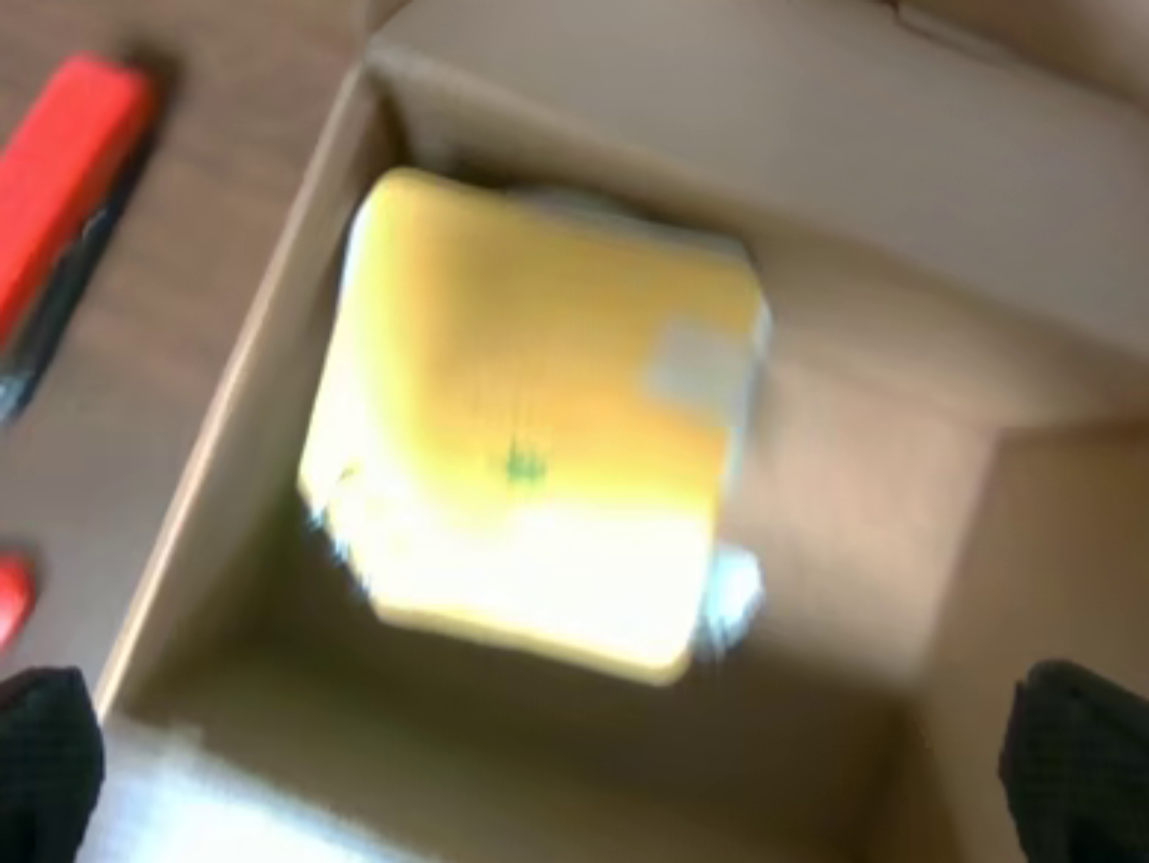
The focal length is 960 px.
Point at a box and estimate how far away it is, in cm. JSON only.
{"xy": [891, 69], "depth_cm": 24.2}
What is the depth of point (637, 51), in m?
0.211
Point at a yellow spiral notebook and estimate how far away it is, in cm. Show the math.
Position in the image: (531, 407)
Edges: (477, 640), (577, 200)
Apparent size = sqrt((577 - 477)**2 + (640 - 200)**2) = 451 px
Real size ~ 9.0 cm
Distance = focal length * real size / apparent size = 960 * 9.0 / 451 = 19.2 cm
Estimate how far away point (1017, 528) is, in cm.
25.3
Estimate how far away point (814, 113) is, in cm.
21.3
